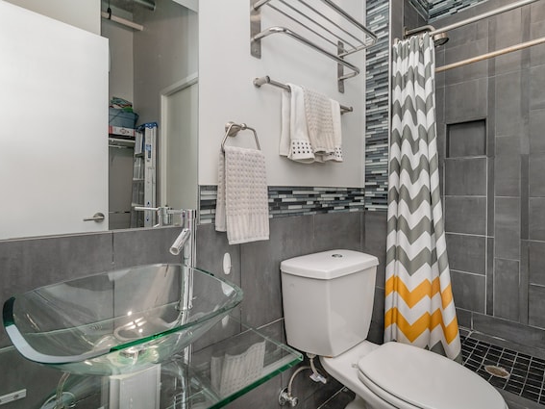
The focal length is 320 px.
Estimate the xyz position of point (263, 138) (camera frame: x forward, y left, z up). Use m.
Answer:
(1.41, 0.04, 0.29)

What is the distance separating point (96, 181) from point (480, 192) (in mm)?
2142

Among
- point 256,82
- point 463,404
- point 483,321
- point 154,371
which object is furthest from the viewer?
point 483,321

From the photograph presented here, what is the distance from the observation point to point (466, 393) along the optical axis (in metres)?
1.05

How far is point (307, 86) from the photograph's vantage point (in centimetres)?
161

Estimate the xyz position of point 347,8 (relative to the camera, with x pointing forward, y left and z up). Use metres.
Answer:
(1.82, -0.43, 1.12)

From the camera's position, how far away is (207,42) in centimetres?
121

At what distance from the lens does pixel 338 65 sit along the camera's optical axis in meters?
1.78

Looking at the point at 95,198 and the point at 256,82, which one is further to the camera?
the point at 256,82

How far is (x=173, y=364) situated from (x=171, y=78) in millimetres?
932

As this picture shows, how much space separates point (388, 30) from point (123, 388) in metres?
2.04

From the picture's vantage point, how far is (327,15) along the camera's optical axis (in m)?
1.70

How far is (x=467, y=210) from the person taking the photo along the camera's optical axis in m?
2.09

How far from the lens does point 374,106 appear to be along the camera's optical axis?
1898 millimetres

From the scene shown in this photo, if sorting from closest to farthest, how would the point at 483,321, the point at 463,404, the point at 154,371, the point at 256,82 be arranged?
the point at 154,371 → the point at 463,404 → the point at 256,82 → the point at 483,321

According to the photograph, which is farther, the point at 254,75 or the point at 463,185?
the point at 463,185

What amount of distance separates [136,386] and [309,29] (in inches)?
57.3

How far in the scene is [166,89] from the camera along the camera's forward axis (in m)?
1.16

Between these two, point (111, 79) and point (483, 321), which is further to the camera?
point (483, 321)

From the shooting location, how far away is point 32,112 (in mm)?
899

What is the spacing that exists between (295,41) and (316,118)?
39cm

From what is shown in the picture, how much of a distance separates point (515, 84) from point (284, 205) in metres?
1.65

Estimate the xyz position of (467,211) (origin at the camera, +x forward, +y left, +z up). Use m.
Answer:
(2.08, -1.30, -0.04)
